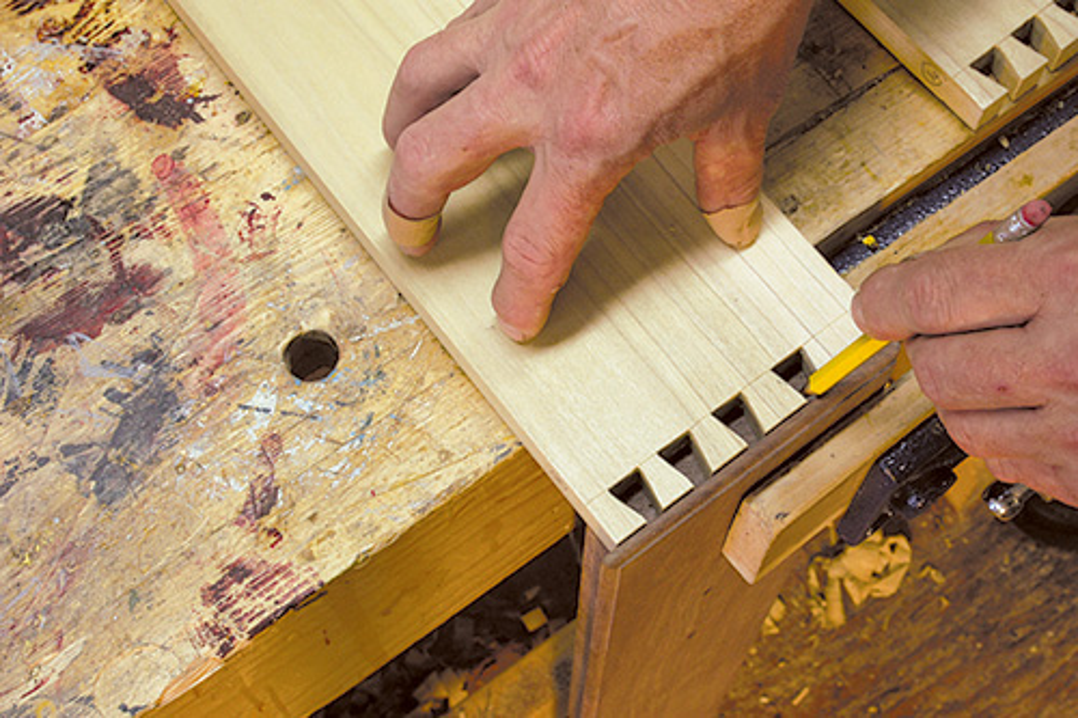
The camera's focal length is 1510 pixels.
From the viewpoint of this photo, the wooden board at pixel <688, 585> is 50.4 cm away.
